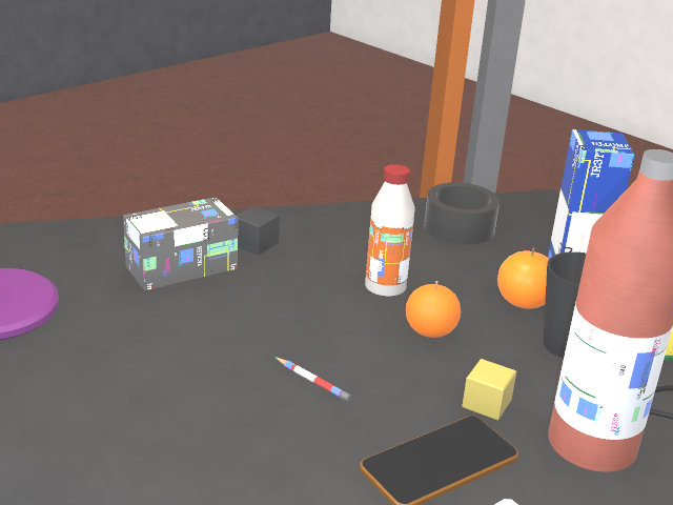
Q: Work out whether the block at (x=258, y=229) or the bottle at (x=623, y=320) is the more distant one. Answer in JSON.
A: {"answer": "block"}
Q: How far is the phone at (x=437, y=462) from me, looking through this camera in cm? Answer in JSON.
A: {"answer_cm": 90.7}
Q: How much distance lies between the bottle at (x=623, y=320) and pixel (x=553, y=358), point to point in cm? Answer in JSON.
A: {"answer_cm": 25.2}
